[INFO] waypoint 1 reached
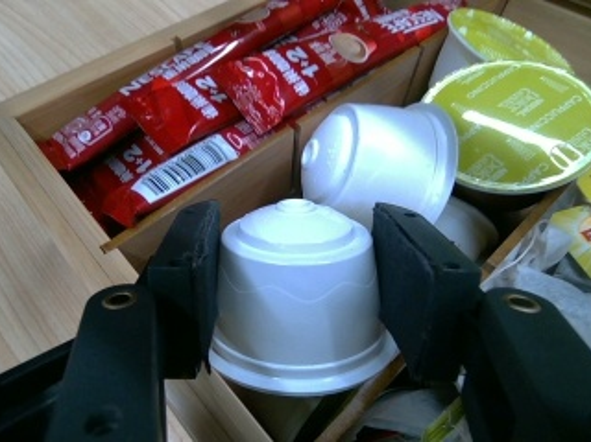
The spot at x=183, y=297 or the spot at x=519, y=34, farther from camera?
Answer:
the spot at x=519, y=34
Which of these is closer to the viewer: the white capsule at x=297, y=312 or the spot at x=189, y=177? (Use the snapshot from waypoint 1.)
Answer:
the white capsule at x=297, y=312
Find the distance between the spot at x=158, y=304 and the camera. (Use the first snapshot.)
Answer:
65 mm
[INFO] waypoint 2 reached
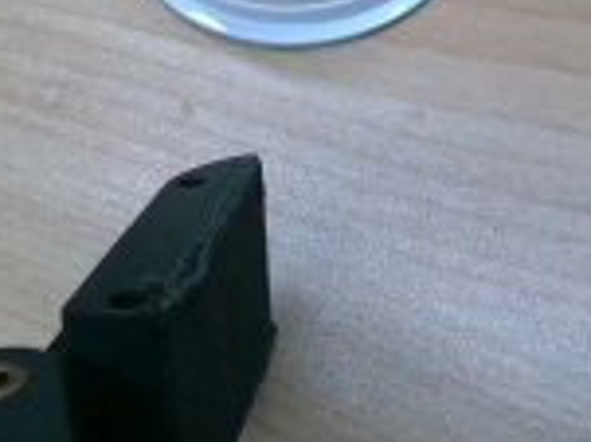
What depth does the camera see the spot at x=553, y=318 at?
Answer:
104 mm
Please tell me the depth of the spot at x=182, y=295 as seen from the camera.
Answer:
69 mm
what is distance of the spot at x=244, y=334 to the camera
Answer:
87 mm
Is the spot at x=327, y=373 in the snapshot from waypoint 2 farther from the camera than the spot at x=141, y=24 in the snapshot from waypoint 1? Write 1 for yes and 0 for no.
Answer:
0
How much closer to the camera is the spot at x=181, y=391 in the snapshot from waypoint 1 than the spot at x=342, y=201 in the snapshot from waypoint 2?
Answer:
33 mm
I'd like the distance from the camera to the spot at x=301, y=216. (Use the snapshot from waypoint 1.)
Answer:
91 mm
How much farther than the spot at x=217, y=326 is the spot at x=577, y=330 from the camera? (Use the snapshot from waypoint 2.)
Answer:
26 mm
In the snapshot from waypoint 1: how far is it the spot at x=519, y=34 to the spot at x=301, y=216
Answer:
144 mm
